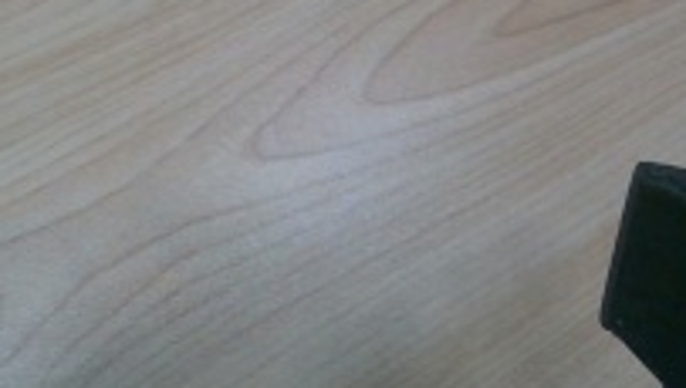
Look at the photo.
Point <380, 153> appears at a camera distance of 14.5 cm.
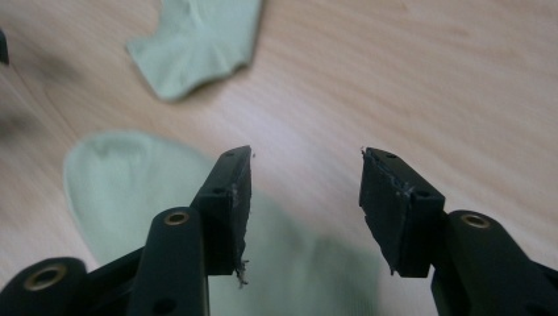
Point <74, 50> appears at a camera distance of 21.2 cm.
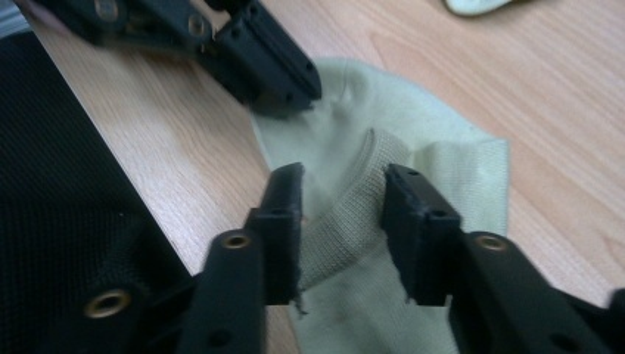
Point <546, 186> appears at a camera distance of 12.9 cm.
